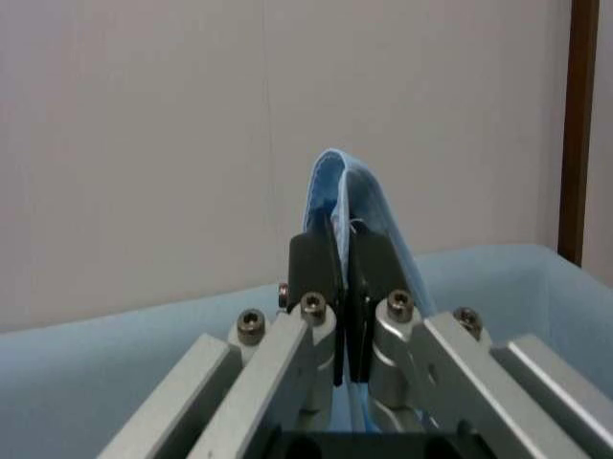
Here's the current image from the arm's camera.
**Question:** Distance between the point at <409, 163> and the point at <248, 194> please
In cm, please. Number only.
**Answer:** 34.0

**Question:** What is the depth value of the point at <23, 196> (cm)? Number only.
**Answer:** 49.2

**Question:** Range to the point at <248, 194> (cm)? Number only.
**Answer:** 58.1

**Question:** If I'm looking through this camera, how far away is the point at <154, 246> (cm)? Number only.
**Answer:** 54.9

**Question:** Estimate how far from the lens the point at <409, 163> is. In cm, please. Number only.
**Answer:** 65.6

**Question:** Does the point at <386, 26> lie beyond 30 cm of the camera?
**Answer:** Yes.

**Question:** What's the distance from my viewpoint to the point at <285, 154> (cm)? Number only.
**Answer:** 59.1

